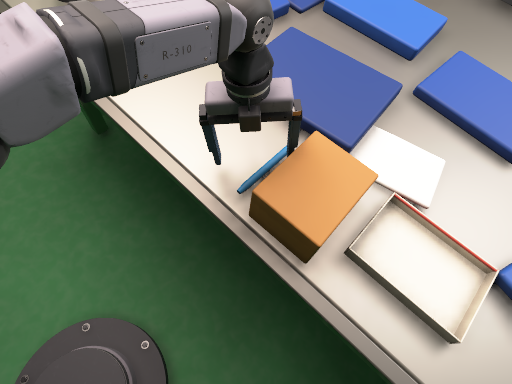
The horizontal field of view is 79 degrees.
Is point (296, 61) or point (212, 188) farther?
point (296, 61)

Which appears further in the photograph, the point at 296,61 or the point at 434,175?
the point at 296,61

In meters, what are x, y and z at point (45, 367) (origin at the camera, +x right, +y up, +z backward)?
(-0.684, -0.570, -1.016)

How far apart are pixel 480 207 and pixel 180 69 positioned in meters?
0.655

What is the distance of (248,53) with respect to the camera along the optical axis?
1.223 feet

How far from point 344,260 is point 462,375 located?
0.808 ft

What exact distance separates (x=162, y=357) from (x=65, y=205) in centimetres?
75.2

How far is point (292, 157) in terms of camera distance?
544mm

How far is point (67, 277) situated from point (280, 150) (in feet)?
3.372

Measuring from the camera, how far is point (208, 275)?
48.95 inches

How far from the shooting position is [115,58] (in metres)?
0.251

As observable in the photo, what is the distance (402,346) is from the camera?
50.8cm

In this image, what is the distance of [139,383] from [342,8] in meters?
1.301

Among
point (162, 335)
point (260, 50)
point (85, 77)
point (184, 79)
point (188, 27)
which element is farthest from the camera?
point (162, 335)

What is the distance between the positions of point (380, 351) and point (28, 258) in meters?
1.298

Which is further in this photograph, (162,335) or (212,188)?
(162,335)

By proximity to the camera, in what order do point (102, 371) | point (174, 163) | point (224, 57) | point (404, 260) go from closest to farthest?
point (224, 57) < point (404, 260) < point (174, 163) < point (102, 371)

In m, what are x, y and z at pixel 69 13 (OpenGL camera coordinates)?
(-0.144, 0.138, -0.242)

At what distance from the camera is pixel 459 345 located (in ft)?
1.695

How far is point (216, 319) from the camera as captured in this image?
1.170 meters

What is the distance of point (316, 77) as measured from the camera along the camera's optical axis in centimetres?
72.6

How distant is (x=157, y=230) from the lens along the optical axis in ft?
4.306

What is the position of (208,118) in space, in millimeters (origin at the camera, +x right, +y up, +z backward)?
(-72, 112, -476)
